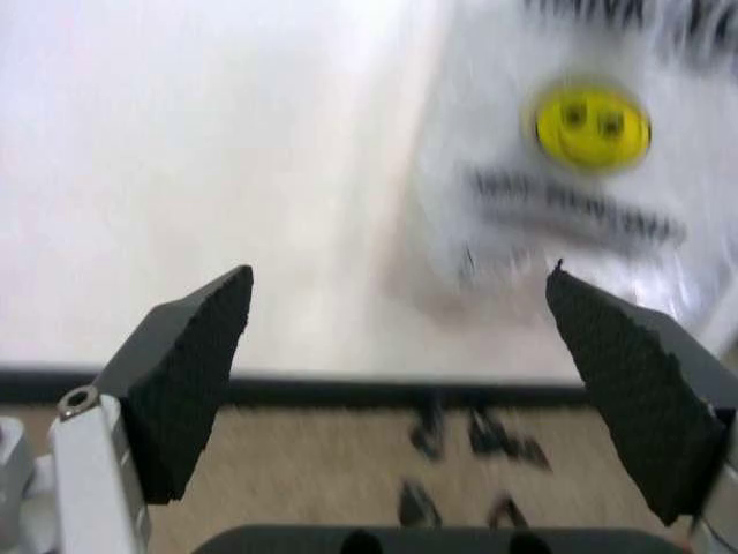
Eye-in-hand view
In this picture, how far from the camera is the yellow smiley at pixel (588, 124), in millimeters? About 360 mm.
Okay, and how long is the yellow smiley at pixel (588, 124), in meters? About 0.105 m.
